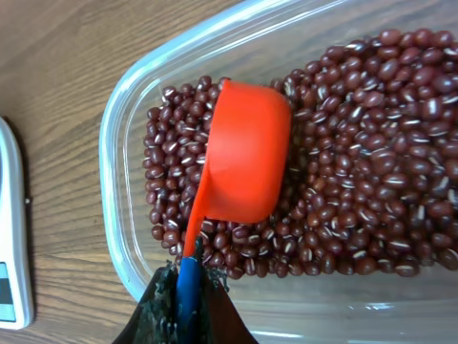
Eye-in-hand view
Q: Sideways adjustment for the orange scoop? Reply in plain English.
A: Close to 1.6 centimetres right.
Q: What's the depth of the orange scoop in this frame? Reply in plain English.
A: Approximately 11.4 centimetres.
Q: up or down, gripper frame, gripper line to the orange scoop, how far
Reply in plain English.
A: Looks like 1.7 centimetres up.
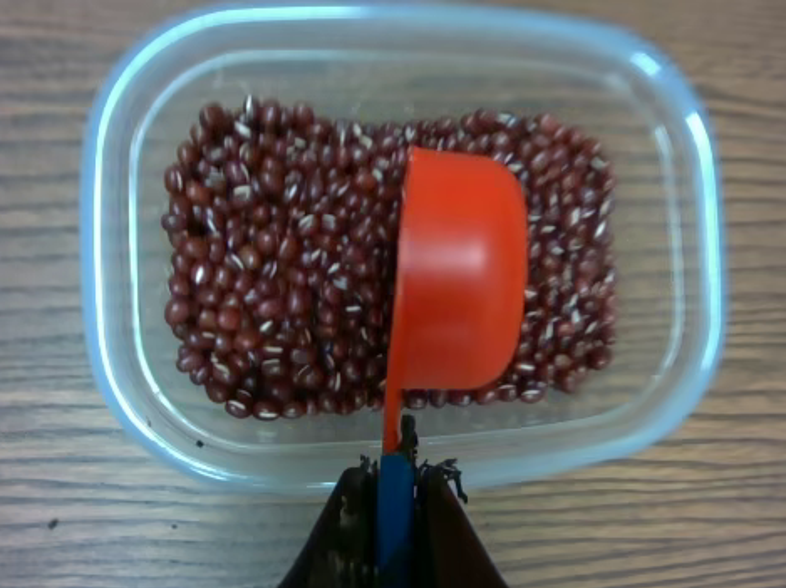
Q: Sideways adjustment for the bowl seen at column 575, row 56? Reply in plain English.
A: Close to 6.5 centimetres right.
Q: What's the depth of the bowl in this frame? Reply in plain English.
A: Approximately 21.5 centimetres.
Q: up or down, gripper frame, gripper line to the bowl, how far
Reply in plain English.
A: Looks like 7.0 centimetres up.
